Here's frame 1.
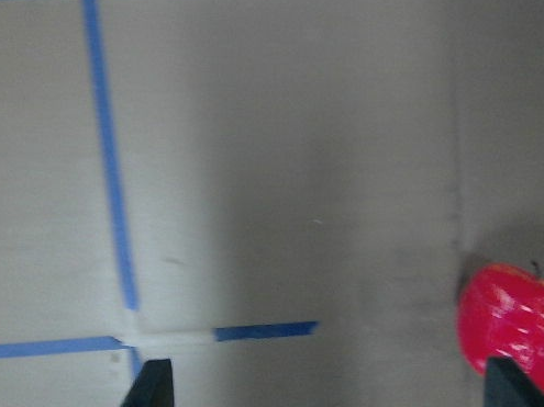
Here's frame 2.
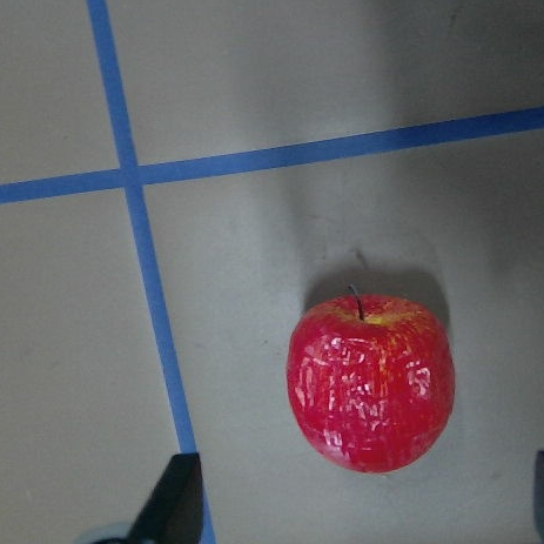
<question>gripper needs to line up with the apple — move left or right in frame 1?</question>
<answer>Right</answer>
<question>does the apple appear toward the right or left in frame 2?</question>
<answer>Right</answer>
